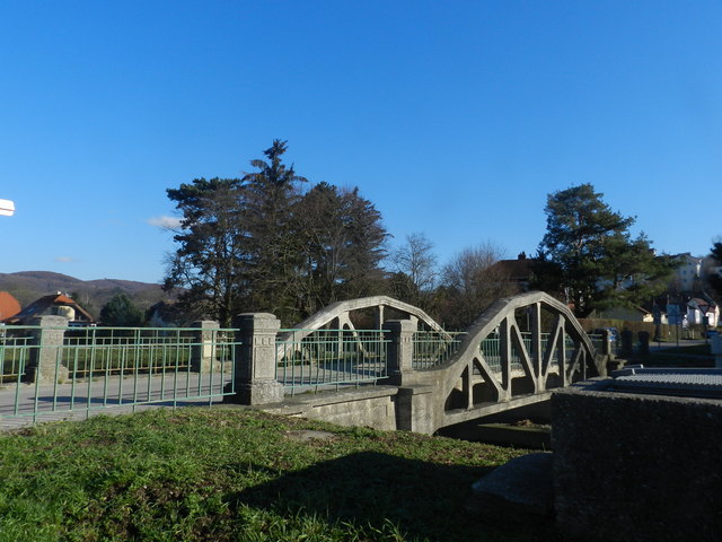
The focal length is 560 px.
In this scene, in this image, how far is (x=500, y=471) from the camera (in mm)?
3988

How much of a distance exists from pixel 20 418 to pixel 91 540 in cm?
395

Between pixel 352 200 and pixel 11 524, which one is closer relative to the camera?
pixel 11 524

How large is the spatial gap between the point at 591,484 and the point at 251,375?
17.2 feet

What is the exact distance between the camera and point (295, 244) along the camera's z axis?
94.3 ft

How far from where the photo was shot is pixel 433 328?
51.1 feet

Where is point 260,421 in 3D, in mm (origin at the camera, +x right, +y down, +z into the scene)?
(-1183, 1764, 6594)

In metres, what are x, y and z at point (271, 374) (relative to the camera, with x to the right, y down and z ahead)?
(-1.26, 1.44, 7.88)

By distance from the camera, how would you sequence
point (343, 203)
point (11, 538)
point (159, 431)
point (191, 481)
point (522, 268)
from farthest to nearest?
point (522, 268)
point (343, 203)
point (159, 431)
point (191, 481)
point (11, 538)

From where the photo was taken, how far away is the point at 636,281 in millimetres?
40562

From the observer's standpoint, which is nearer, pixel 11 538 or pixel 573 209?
pixel 11 538

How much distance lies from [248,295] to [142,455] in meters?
23.9

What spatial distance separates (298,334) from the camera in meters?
12.4

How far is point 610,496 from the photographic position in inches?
124

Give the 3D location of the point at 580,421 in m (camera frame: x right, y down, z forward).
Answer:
(1.28, 0.88, 3.28)

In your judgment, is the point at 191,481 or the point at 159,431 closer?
the point at 191,481

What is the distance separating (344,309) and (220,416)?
7442 mm

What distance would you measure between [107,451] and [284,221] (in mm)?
25861

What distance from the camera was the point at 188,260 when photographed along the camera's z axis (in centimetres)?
2977

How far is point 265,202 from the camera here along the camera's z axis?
30516 millimetres

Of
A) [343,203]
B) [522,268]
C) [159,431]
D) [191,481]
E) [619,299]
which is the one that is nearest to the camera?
[191,481]

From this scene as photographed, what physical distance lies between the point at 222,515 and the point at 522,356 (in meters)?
11.3

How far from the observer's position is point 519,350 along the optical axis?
45.3ft
